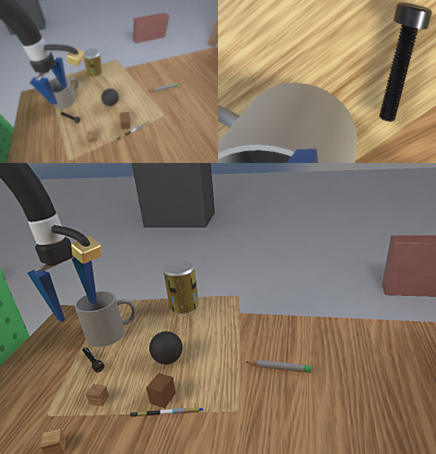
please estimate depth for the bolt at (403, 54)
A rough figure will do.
about 9 inches
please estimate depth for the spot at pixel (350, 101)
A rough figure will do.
about 11 inches
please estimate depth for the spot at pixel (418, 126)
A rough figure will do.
about 11 inches
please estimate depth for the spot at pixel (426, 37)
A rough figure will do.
about 10 inches
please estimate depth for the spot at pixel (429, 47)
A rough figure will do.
about 10 inches
